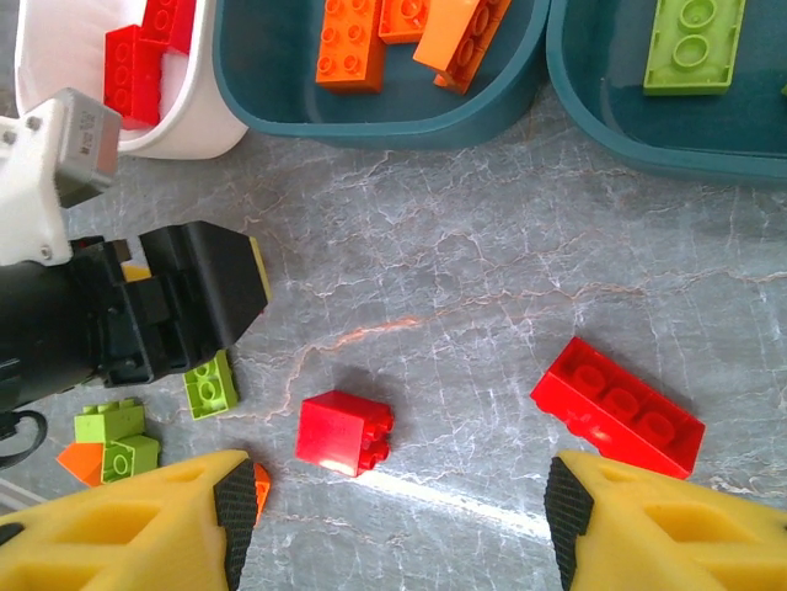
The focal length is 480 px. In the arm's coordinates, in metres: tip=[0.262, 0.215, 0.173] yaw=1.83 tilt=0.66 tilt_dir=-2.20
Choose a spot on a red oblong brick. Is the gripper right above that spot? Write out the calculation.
Red oblong brick: pixel (619, 406)
Spot straight below the gripper: (540, 374)
Error right in the picture ≈ 0.036 m
Error up in the picture ≈ -0.009 m
Picture right, in the arm's axes = (cos(yaw), sin(yaw)) = (cos(1.83), sin(1.83)) = (-0.256, 0.967)
Picture up, in the arm's axes = (-sin(yaw), cos(yaw)) = (-0.967, -0.256)
Move = error right × picture right + error up × picture up = 0.036 × (-0.256, 0.967) + (-0.009) × (-0.967, -0.256) = (-0.001, 0.037) m
Target = tip + move = (0.262, 0.215) + (-0.001, 0.037) = (0.261, 0.252) m
Length of the move = √((-0.001)² + 0.037²) = 0.037 m
Lined up (within 0.02 m)? 0.037 ≥ 0.02, so no
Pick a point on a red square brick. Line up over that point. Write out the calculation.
Red square brick: pixel (344, 432)
Spot straight below the gripper: (540, 374)
Error right in the picture ≈ -0.091 m
Error up in the picture ≈ -0.032 m
Picture right, in the arm's axes = (cos(yaw), sin(yaw)) = (cos(1.83), sin(1.83)) = (-0.256, 0.967)
Picture up, in the arm's axes = (-sin(yaw), cos(yaw)) = (-0.967, -0.256)
Move = error right × picture right + error up × picture up = -0.091 × (-0.256, 0.967) + (-0.032) × (-0.967, -0.256) = (0.054, -0.080) m
Target = tip + move = (0.262, 0.215) + (0.054, -0.080) = (0.316, 0.135) m
Length of the move = √(0.054² + (-0.080)²) = 0.097 m
Lined up before moving (within 0.02 m)? 0.097 ≥ 0.02, so no
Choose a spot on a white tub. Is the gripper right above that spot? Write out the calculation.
White tub: pixel (185, 129)
Spot straight below the gripper: (540, 374)
Error right in the picture ≈ -0.175 m
Error up in the picture ≈ 0.128 m
Picture right, in the arm's axes = (cos(yaw), sin(yaw)) = (cos(1.83), sin(1.83)) = (-0.256, 0.967)
Picture up, in the arm's axes = (-sin(yaw), cos(yaw)) = (-0.967, -0.256)
Move = error right × picture right + error up × picture up = -0.175 × (-0.256, 0.967) + 0.128 × (-0.967, -0.256) = (-0.079, -0.202) m
Target = tip + move = (0.262, 0.215) + (-0.079, -0.202) = (0.183, 0.013) m
Length of the move = √((-0.079)² + (-0.202)²) = 0.217 m
Lined up (within 0.02 m)? 0.217 ≥ 0.02, so no
